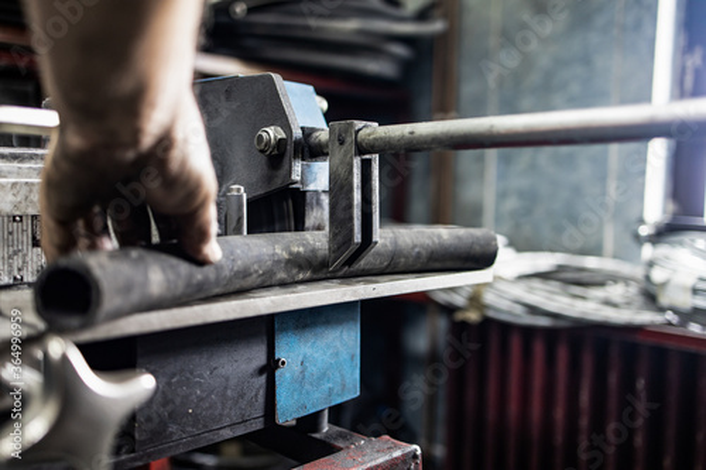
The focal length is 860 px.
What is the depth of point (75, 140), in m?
0.401
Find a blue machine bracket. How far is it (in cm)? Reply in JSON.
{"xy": [316, 359], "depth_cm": 60.0}
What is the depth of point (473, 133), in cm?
51.2
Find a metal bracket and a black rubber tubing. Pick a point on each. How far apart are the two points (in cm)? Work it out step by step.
Metal bracket: at (352, 196), depth ≈ 55.3 cm
Black rubber tubing: at (235, 273), depth ≈ 50.4 cm
Difference across the image ≈ 8.4 cm
Depth difference = 55.3 - 50.4 = 4.9 cm
Total distance = √(difference across the image² + depth difference²) = √(8.4² + 4.9²) = 9.7 cm
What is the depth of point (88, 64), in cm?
37.1
